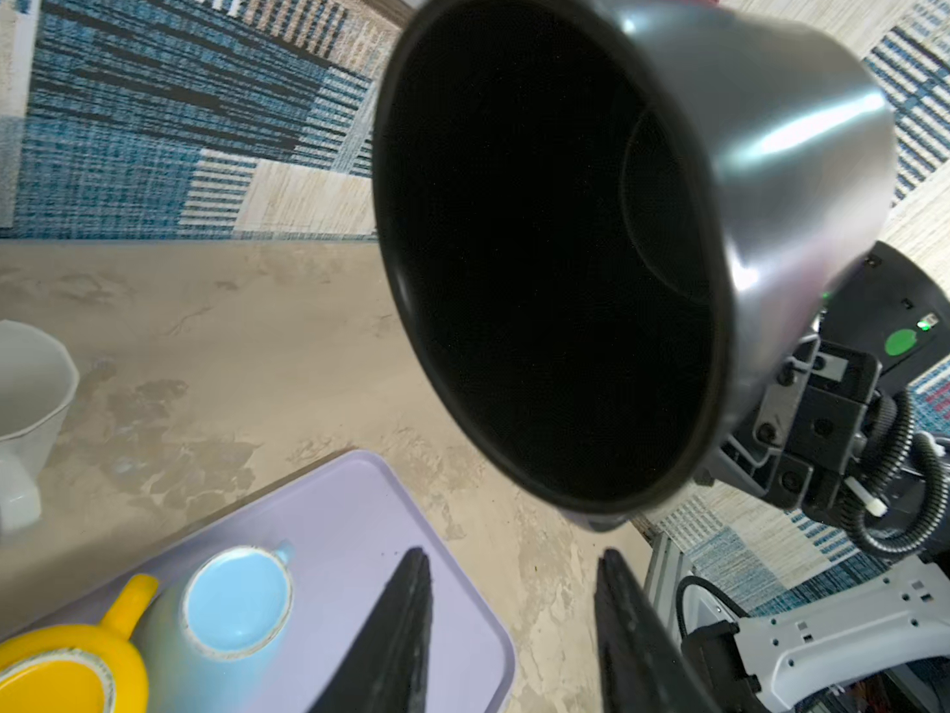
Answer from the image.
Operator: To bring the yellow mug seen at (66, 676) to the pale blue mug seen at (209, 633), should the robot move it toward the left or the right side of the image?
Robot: right
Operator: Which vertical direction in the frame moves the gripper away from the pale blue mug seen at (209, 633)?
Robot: up
